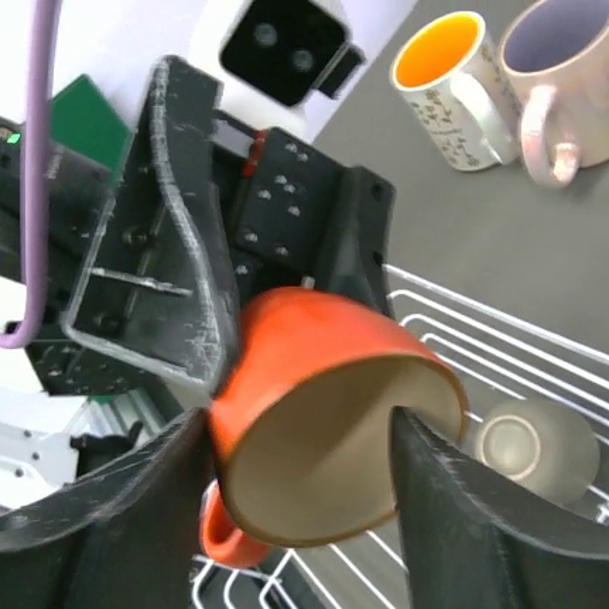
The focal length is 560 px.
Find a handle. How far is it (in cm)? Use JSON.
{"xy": [465, 88], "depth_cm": 45.4}
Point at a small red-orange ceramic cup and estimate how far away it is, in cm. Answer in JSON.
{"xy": [300, 416], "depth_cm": 12.4}
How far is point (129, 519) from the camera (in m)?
0.080
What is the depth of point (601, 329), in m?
0.410
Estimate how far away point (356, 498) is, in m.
0.143
